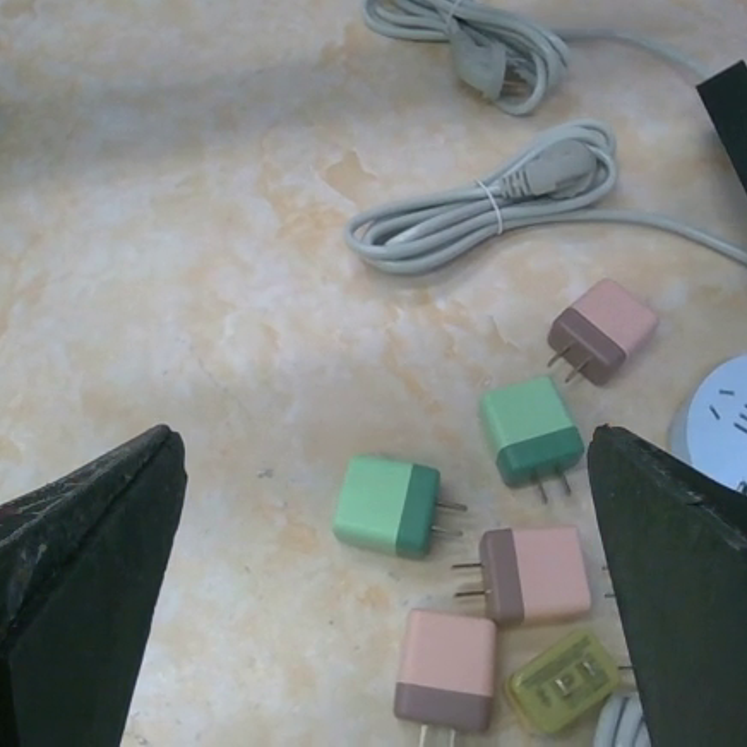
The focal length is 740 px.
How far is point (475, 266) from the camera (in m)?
0.444
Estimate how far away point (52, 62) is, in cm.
52.4
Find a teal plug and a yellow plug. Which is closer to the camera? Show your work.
Teal plug: pixel (388, 502), depth ≈ 34.9 cm
Yellow plug: pixel (564, 682), depth ≈ 29.7 cm
Compare the depths: 29.7 < 34.9
Answer: yellow plug
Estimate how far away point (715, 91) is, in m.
0.452
